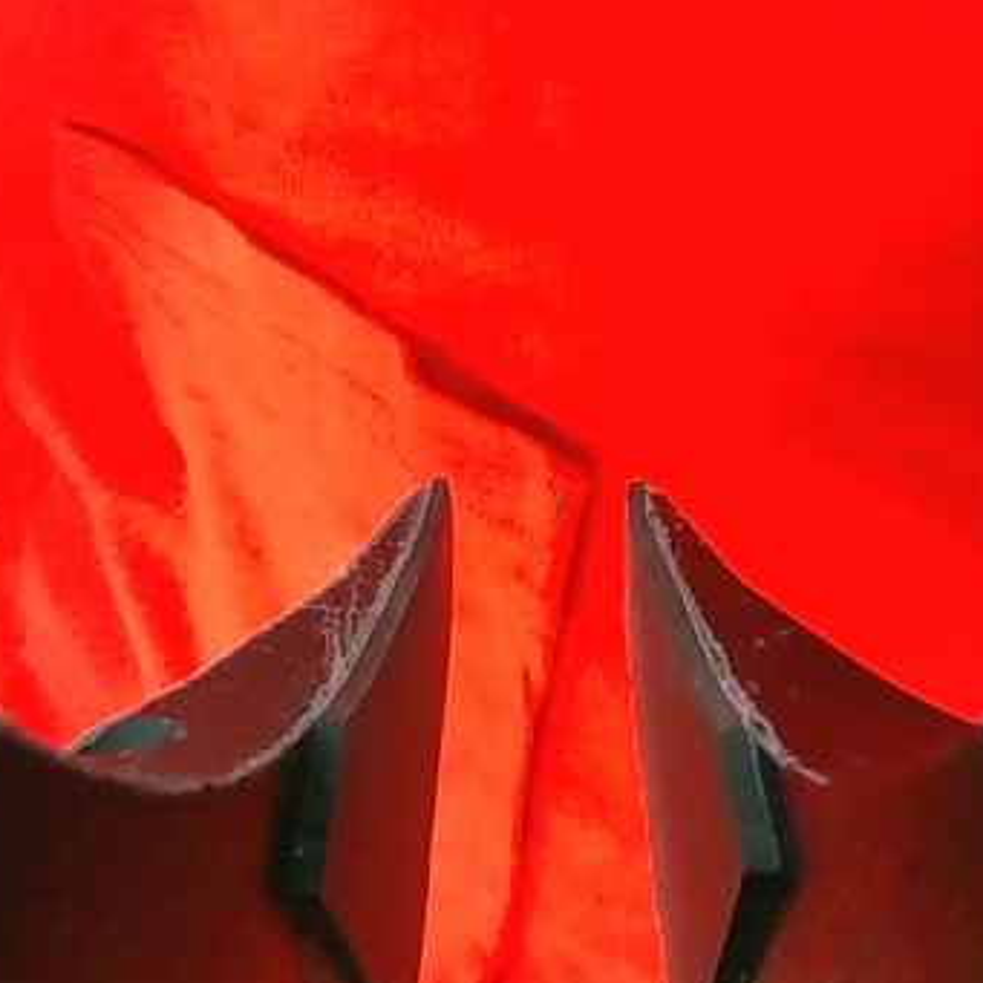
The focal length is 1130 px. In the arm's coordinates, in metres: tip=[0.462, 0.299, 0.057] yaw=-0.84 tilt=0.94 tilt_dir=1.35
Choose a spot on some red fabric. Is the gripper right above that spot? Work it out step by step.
Red fabric: at (874, 110)
Where the gripper would land: (668, 470)
Gap right in the image ≈ 0.032 m
Gap up in the image ≈ 0.052 m
Image right, in the arm's axes = (cos(yaw), sin(yaw)) = (cos(-0.84), sin(-0.84)) = (0.667, -0.745)
Image up, in the arm's axes = (-sin(yaw), cos(yaw)) = (0.745, 0.667)
Move = gap right · image right + gap up · image up = 0.032 · (0.667, -0.745) + 0.052 · (0.745, 0.667) = (0.060, 0.011) m
New position = tip + move = (0.462, 0.299) + (0.060, 0.011) = (0.522, 0.310) m
Distance to move = √(0.060² + 0.011²) = 0.061 m
Lined up (within 0.02 m)? 0.061 ≥ 0.02, so no
